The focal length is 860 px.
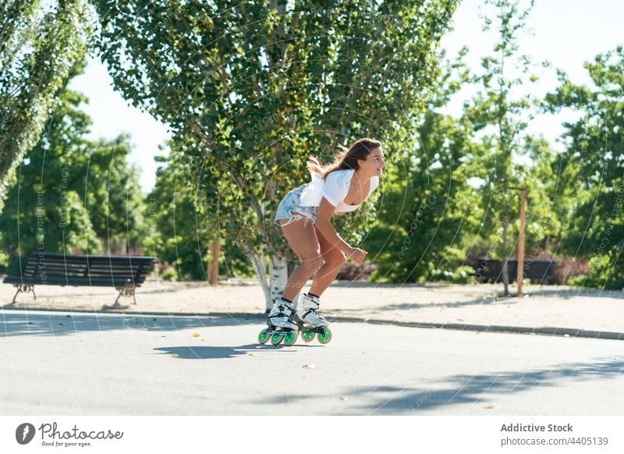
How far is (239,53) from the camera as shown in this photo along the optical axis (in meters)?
14.5

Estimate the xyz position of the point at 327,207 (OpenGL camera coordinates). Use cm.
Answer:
(15, 18, -796)

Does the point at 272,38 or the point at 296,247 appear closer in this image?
the point at 296,247

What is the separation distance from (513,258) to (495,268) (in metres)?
1.09

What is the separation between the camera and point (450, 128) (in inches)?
1140

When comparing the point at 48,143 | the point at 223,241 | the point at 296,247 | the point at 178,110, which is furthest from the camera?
the point at 48,143

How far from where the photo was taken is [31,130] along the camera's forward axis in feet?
62.4

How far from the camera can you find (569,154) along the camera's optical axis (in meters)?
23.9

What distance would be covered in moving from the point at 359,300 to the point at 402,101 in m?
6.51

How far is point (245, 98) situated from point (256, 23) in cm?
122

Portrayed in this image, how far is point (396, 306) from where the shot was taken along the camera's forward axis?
57.1 ft

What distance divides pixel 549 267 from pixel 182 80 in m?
19.1

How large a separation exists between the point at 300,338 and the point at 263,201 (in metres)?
5.41

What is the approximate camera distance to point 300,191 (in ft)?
27.8

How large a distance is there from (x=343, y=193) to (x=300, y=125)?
6959 millimetres

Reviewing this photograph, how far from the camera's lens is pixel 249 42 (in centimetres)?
1373

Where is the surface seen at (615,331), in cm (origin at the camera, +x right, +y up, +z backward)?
(411, -142, -1161)

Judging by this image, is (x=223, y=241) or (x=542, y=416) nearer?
(x=542, y=416)

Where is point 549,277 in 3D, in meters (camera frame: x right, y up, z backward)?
(8.61, -1.82, -31.05)

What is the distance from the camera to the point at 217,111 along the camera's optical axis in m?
14.0

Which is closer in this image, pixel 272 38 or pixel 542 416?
pixel 542 416

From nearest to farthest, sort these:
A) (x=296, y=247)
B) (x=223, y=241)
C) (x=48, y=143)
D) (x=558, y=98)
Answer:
(x=296, y=247), (x=223, y=241), (x=558, y=98), (x=48, y=143)

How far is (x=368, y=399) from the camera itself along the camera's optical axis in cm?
577
